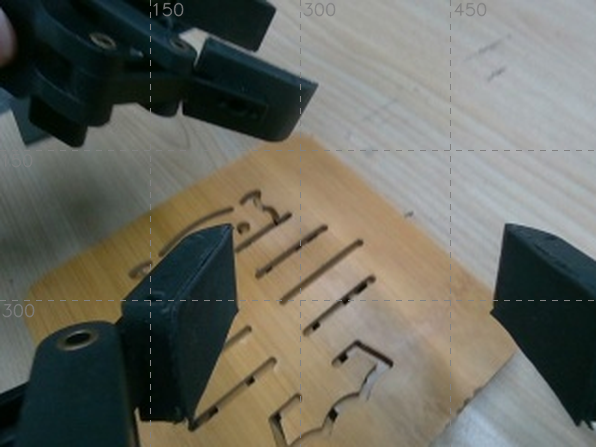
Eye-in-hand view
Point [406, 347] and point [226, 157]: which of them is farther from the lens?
Point [226, 157]
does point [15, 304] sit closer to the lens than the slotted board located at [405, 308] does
No
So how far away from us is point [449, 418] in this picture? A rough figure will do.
5 inches
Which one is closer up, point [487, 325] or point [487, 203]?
Point [487, 325]
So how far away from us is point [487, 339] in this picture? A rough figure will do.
5 inches
